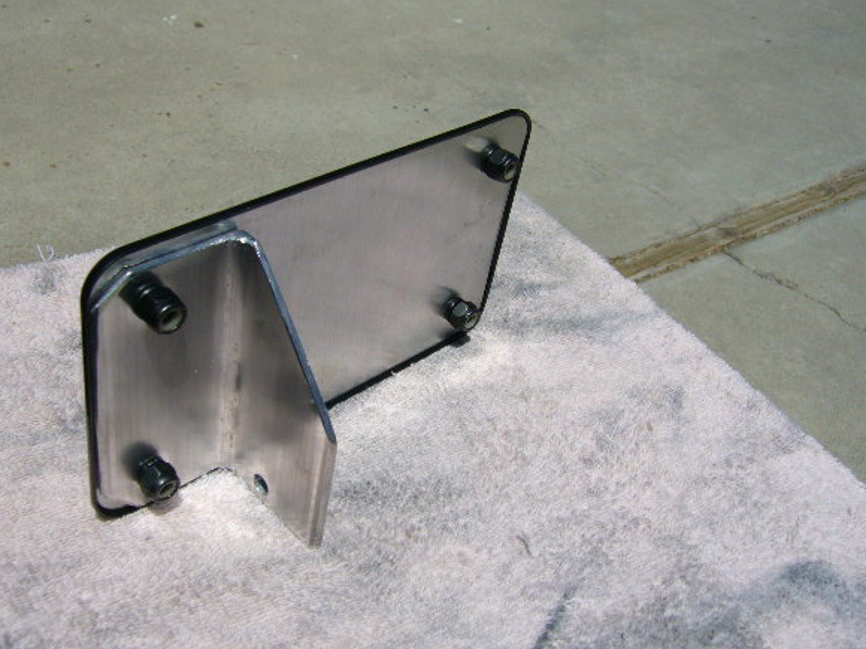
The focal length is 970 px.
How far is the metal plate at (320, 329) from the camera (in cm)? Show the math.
Endpoints: (96, 508), (528, 116)
Real size ≈ 19.3 cm
Apparent size = sqrt((528 - 96)^2 + (508 - 116)^2) = 583 px
Depth = focal length * real size / apparent size = 970 * 19.3 / 583 = 32.1 cm
